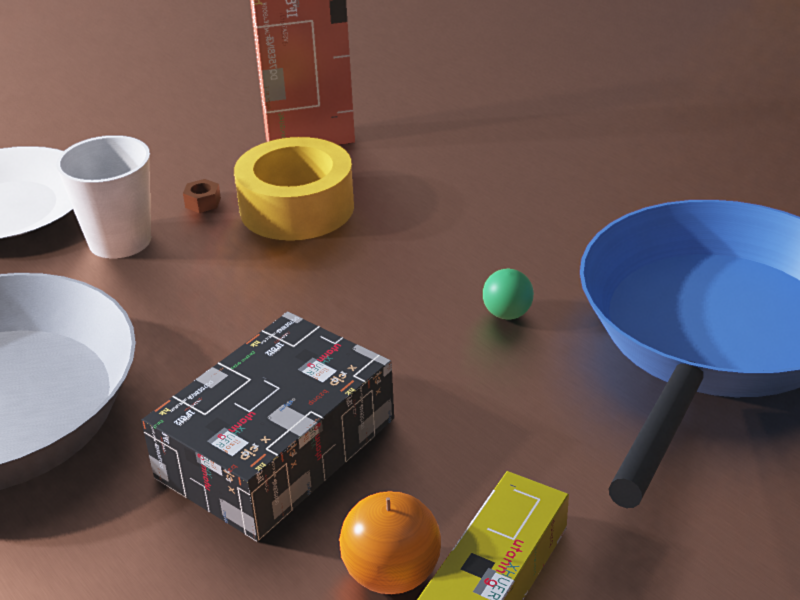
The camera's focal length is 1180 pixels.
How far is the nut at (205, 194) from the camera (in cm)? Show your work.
Physical size ≈ 3.5 cm
Edge pixels: (184, 200), (219, 191)
Apparent size = √((219 − 184)² + (200 − 191)²) = 36 px
Depth = focal length × physical size ÷ apparent size = 1180 × 3.5 ÷ 36 = 114.7 cm
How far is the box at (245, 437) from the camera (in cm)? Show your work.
Physical size ≈ 16.6 cm
Edge pixels: (182, 495), (352, 343)
Apparent size = √((352 − 182)² + (495 − 343)²) = 228 px
Depth = focal length × physical size ÷ apparent size = 1180 × 16.6 ÷ 228 = 85.9 cm
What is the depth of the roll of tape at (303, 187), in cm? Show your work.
Physical size ≈ 10.8 cm
Edge pixels: (237, 194), (352, 183)
Apparent size = √((352 − 237)² + (194 − 183)²) = 116 px
Depth = focal length × physical size ÷ apparent size = 1180 × 10.8 ÷ 116 = 109.9 cm
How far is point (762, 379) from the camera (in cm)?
88.0
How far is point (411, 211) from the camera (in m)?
1.14
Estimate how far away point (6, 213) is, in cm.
115.7
